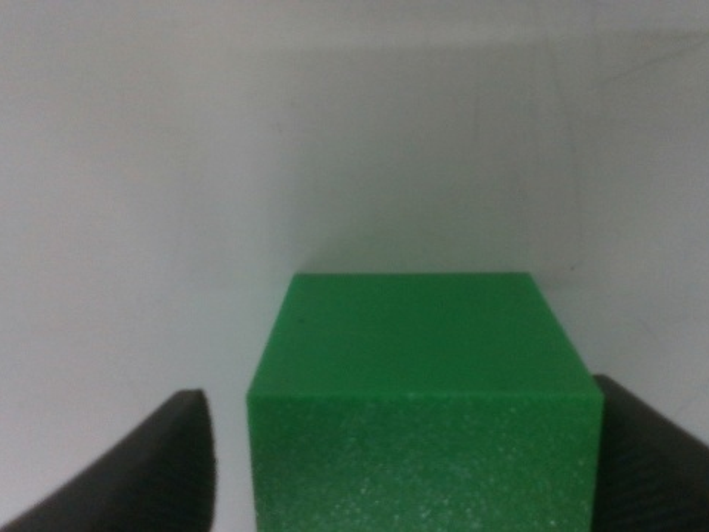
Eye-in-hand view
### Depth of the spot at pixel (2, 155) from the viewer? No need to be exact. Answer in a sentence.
Measured from the camera, the spot at pixel (2, 155) is 13 cm away.

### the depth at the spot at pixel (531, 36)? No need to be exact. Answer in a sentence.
Along the camera's viewing axis, the spot at pixel (531, 36) is 12 cm out.

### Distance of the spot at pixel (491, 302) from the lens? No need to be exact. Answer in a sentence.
The spot at pixel (491, 302) lies at roughly 13 cm from the camera.

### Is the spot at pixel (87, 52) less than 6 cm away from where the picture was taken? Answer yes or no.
No.

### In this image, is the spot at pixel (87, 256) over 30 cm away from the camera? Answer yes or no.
No.

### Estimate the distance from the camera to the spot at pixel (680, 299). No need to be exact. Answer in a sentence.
Seen from the camera, the spot at pixel (680, 299) lies at a depth of 14 cm.

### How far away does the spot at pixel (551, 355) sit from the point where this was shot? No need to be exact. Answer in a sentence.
The distance from the camera to the spot at pixel (551, 355) is 11 cm.

